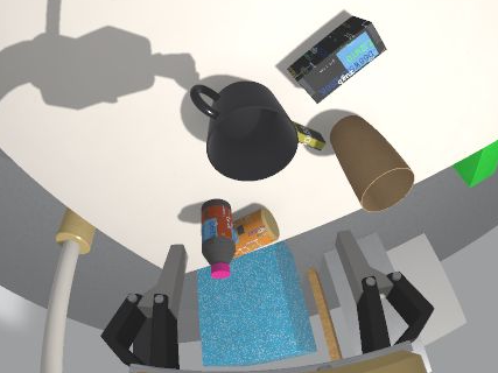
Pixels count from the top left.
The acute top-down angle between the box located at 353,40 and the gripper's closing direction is 41 deg.
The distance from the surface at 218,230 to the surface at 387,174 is 27.2 centimeters.
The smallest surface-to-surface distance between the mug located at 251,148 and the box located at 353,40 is 3.2 centimeters.
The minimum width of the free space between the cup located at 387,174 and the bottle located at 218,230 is 19.9 centimeters.
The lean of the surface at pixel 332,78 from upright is 90 deg.
